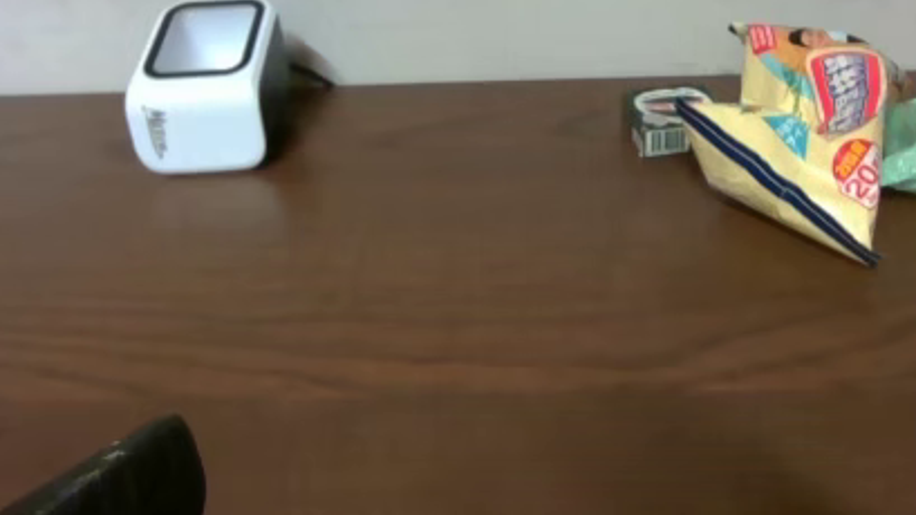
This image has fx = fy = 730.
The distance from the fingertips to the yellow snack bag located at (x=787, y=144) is 34 cm.
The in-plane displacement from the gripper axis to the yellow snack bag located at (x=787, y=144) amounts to 13 cm to the right and 7 cm down.
